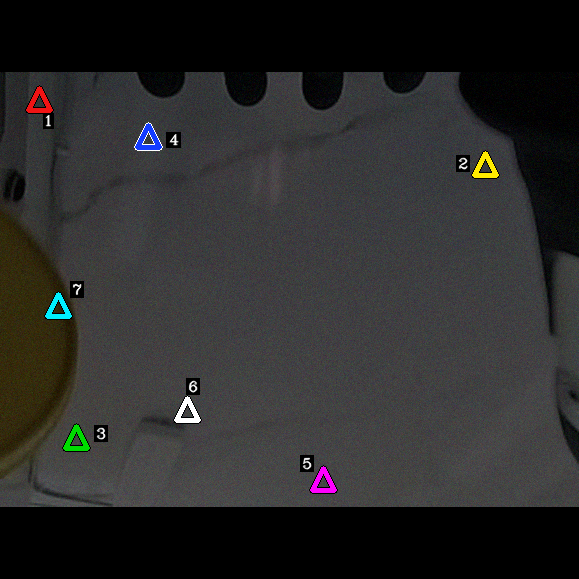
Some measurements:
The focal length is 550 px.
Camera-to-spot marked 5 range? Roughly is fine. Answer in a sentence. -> I'd estimate 89 cm.
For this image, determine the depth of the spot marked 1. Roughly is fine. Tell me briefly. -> Close to 48 cm.
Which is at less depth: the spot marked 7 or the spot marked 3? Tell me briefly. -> The spot marked 7.
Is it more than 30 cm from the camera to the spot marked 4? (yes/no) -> Yes
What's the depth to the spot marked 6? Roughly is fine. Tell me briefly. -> 78 cm or so.
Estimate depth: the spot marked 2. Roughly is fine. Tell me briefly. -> 56 cm.
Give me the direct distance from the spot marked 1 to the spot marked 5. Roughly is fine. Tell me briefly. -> Around 67 cm, point to point.
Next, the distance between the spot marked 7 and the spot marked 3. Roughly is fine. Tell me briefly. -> Approximately 56 cm.
